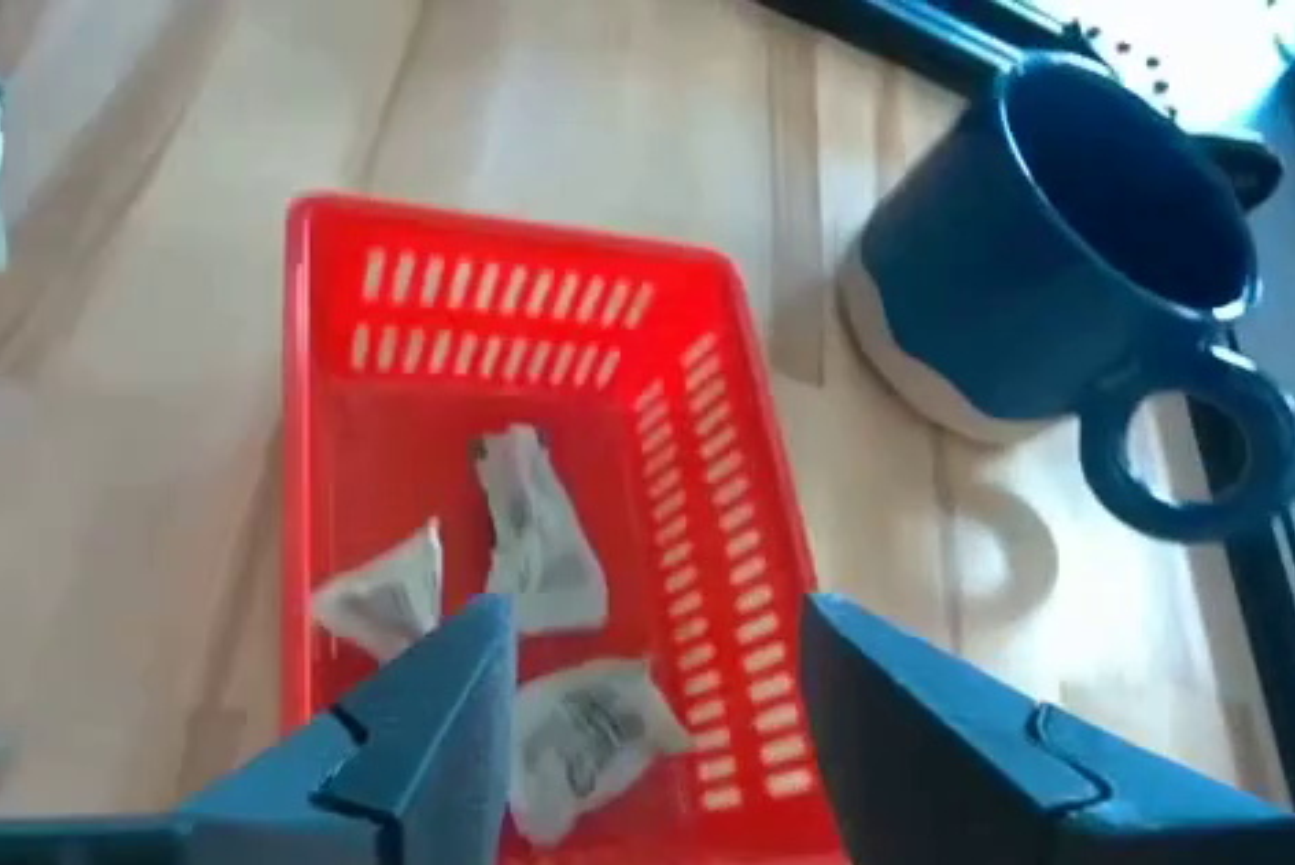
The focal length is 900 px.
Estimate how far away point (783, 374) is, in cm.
30.4
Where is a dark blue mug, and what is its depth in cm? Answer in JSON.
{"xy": [1052, 264], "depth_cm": 25.4}
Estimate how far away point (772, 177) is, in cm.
34.6
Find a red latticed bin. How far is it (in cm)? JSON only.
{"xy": [478, 325], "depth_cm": 23.3}
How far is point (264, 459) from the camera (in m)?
0.226
